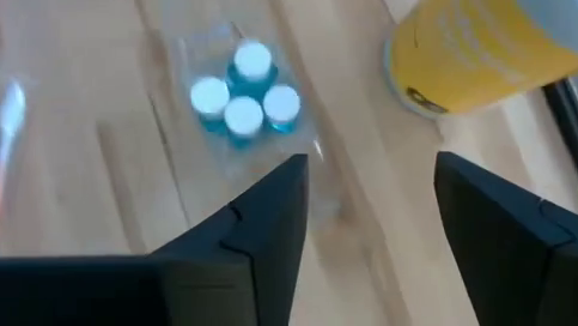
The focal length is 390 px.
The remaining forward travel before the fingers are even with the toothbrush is 17.3 cm.
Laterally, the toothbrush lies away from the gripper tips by 25.6 cm to the left.
